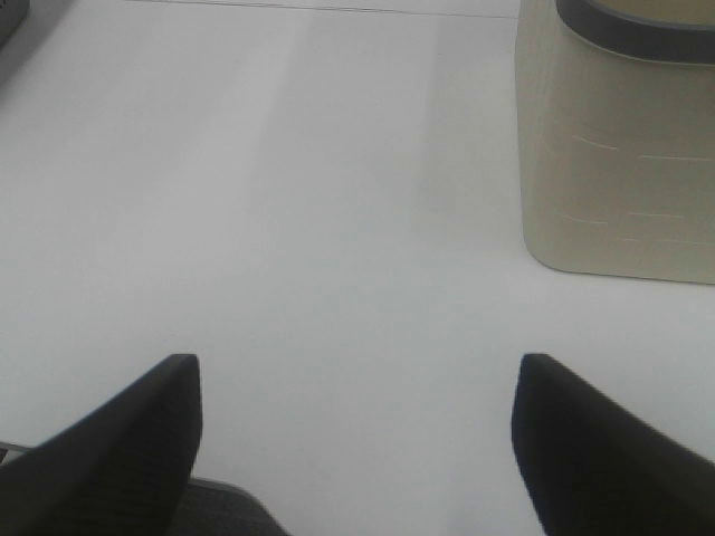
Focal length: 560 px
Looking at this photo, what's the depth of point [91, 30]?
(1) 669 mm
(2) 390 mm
(1)
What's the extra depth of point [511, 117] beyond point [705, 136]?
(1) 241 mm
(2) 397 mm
(1)
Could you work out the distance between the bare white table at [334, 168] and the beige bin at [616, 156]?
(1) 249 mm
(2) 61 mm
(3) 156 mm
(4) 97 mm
(1)
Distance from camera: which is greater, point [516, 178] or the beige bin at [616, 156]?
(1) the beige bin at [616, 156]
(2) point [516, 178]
(2)
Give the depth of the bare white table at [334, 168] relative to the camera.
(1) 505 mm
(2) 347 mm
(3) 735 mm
(1)
